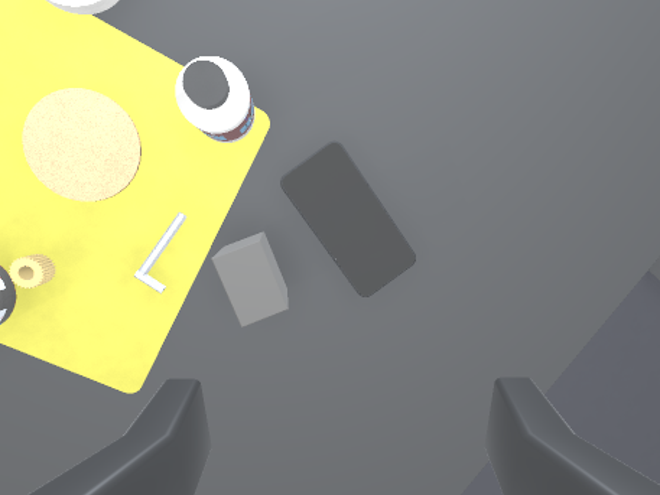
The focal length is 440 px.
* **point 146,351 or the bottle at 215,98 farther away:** Point 146,351.
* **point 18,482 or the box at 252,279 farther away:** Point 18,482.
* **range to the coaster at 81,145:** 406 mm.
